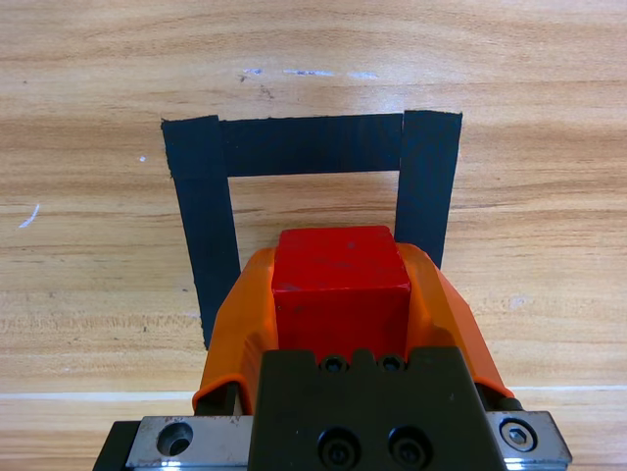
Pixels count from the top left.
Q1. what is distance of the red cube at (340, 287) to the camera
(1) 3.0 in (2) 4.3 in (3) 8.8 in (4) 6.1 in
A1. (2) 4.3 in

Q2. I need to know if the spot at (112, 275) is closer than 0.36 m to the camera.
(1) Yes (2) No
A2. (1) Yes

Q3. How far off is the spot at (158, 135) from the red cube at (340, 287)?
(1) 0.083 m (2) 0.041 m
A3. (1) 0.083 m

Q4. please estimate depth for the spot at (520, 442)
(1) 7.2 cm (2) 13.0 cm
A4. (1) 7.2 cm

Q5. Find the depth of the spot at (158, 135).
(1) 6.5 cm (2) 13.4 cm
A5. (2) 13.4 cm

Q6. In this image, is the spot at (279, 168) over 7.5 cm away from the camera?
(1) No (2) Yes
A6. (2) Yes

